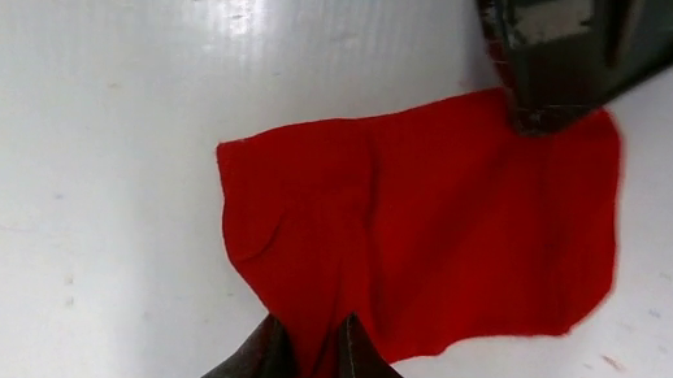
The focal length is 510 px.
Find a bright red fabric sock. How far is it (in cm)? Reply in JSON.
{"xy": [429, 222], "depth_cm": 15.6}
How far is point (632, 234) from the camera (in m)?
0.163
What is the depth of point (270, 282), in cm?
13.6
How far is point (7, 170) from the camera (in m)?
0.167
